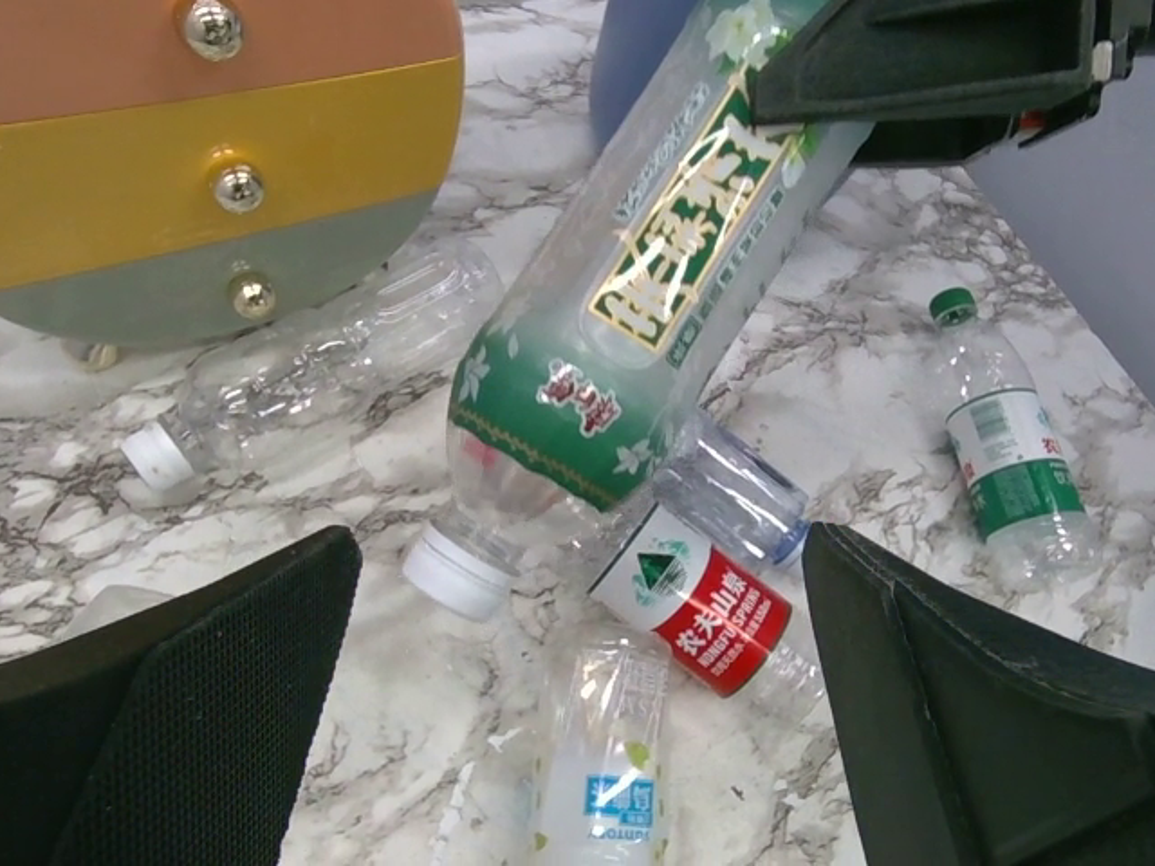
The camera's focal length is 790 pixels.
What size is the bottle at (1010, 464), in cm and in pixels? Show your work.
Real span ≈ 22.3 cm
Edges: (941, 292), (1056, 576)
Span in pixels = sqrt((1056 - 941)^2 + (576 - 292)^2) = 306 px
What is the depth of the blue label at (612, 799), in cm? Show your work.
Real span ≈ 3.2 cm
Edges: (584, 797), (654, 803)
Span in pixels = sqrt((654 - 584)^2 + (803 - 797)^2) = 70 px
Distance from the camera = focal length * real span / span in pixels = 790 * 3.2 / 70 = 36.1 cm
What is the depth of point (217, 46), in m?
0.273
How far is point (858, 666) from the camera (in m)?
0.120
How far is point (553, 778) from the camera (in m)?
0.343
